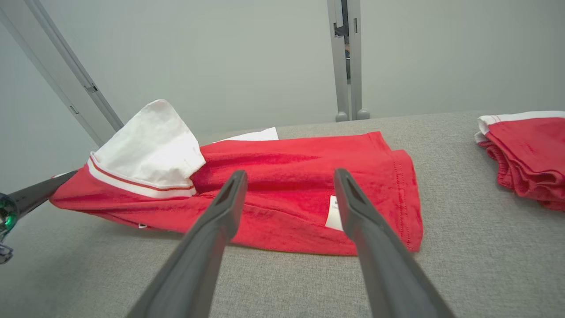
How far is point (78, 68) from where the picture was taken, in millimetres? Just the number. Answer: 848
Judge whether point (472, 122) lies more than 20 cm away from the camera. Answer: yep
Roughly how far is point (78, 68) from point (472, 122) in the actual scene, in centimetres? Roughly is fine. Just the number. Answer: 128
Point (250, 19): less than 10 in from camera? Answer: nope
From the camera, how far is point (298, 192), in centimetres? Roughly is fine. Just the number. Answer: 25
